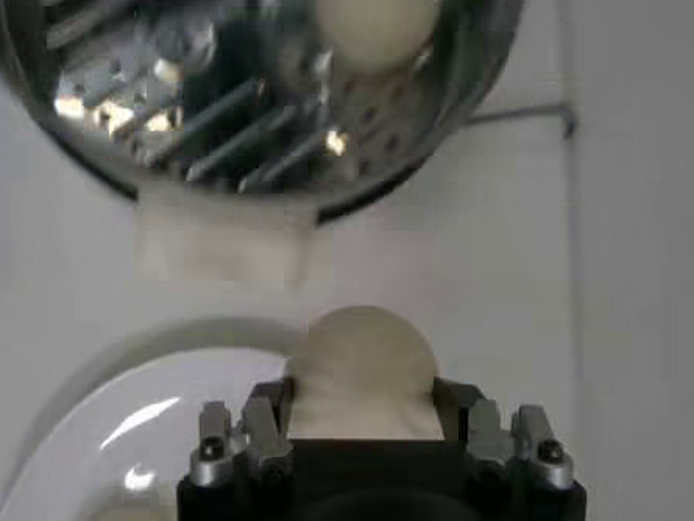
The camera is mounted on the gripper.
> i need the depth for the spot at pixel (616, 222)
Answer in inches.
It's about 18.3 inches away.
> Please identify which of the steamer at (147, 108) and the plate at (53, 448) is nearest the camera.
Looks like the steamer.
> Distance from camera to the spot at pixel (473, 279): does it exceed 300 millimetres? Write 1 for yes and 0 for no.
1
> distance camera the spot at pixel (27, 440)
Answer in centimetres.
39.1 centimetres or so.
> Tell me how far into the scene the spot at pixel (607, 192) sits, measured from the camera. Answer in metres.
It's 0.477 metres away.
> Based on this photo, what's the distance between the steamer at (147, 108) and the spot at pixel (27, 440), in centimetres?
They're about 28.1 centimetres apart.
